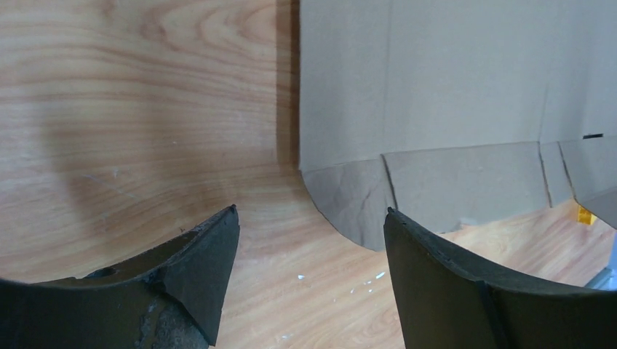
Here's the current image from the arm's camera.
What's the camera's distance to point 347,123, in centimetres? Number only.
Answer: 17.0
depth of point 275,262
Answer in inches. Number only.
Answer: 7.0
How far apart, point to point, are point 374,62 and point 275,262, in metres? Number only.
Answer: 0.124
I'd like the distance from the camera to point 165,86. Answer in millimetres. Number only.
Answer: 128
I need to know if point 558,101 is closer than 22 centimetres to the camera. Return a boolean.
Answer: false
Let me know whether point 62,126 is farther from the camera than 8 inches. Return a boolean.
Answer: false
